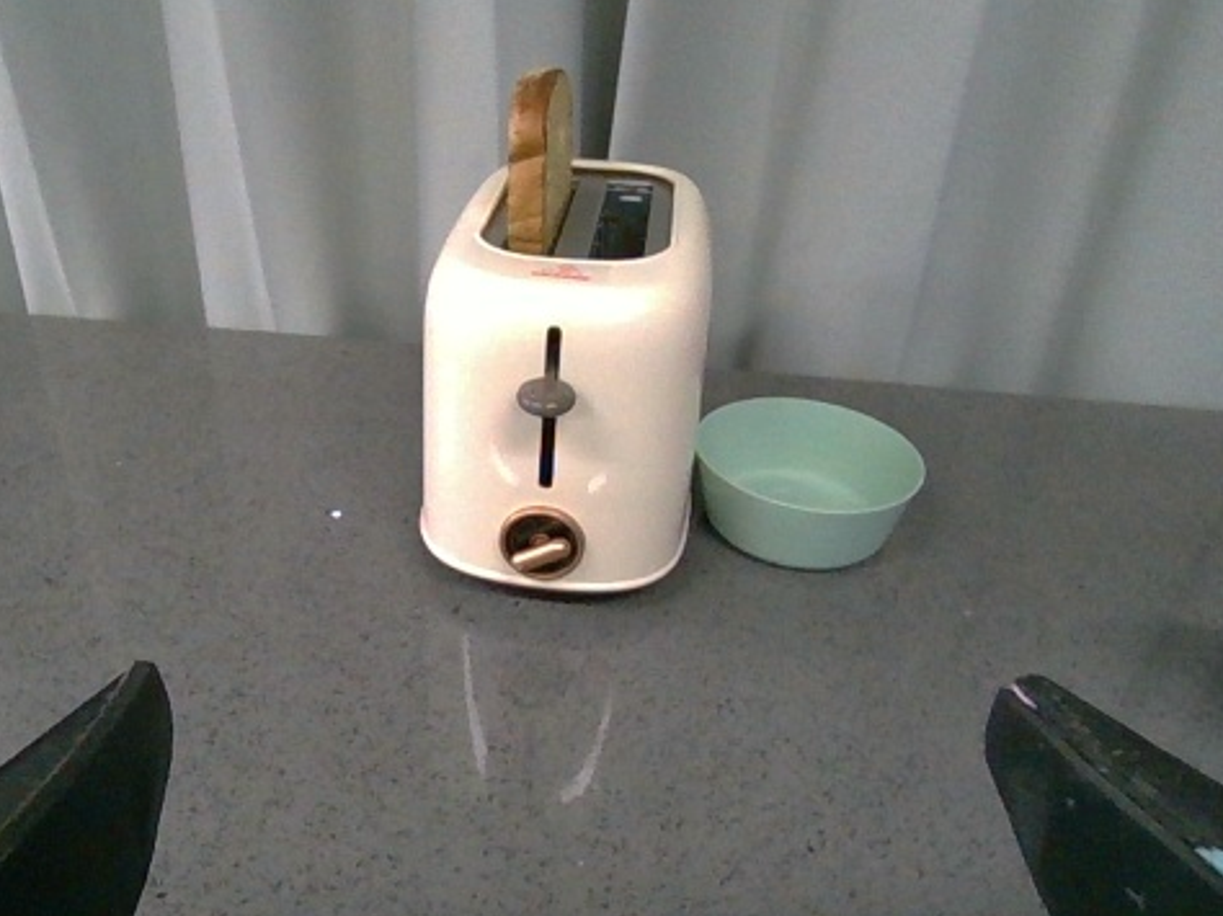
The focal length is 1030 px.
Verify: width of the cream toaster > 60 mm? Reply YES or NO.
YES
